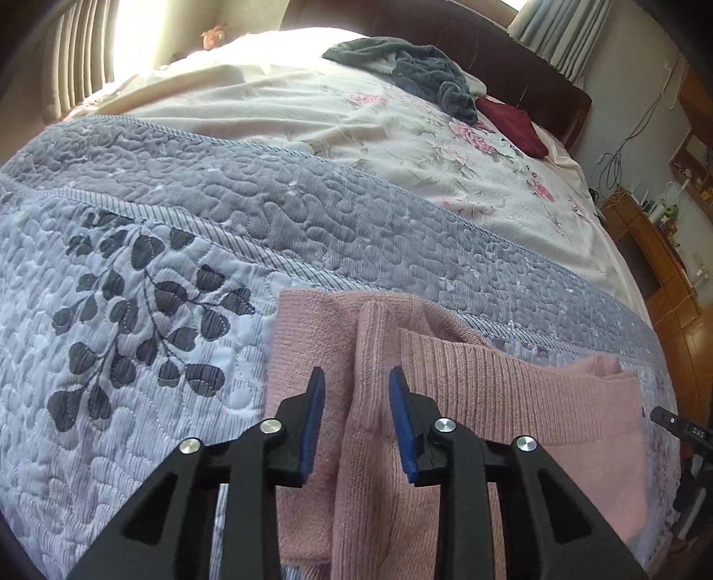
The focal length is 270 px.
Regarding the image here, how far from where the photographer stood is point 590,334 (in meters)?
0.314

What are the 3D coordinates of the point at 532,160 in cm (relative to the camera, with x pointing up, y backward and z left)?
(50.5, -72.0, -62.3)

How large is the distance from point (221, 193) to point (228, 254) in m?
0.061

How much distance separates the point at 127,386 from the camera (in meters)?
0.113

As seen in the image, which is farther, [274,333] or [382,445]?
[274,333]

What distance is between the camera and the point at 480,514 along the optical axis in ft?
0.140

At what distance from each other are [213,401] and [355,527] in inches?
4.01

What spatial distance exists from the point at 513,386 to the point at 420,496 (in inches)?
4.42

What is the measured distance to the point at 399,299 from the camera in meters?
0.206

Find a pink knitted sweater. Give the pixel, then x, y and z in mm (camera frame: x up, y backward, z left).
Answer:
[513, 402], at (-74, -171, -118)

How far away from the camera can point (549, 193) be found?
0.594m

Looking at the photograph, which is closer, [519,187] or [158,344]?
[158,344]

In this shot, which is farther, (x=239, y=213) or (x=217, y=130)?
(x=217, y=130)

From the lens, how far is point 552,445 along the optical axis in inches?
6.36

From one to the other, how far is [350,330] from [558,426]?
202mm

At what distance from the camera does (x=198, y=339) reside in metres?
0.149

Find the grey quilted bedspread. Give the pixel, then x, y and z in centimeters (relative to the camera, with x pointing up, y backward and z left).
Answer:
[223, 214], at (7.1, -19.2, 10.6)

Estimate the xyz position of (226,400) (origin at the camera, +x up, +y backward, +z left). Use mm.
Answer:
(-55, -137, 74)

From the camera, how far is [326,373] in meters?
0.139
